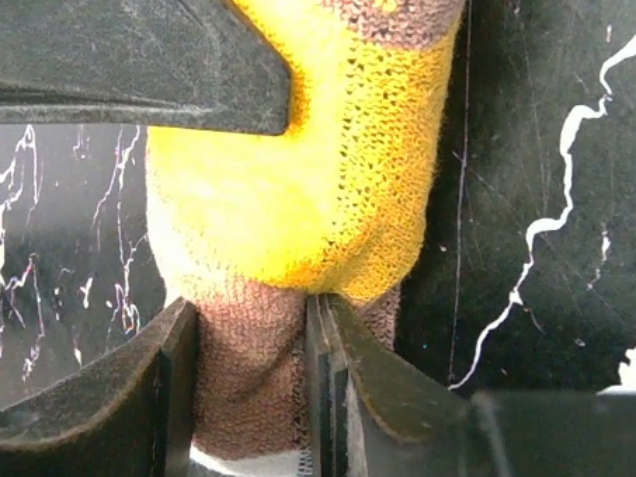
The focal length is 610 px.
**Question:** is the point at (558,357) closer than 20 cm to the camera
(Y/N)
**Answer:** Y.

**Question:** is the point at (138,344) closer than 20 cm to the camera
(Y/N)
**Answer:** Y.

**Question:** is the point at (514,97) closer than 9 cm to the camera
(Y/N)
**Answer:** N.

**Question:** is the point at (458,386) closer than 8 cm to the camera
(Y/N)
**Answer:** N.

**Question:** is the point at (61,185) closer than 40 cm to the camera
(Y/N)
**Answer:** Y.

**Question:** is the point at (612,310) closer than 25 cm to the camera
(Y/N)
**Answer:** Y.

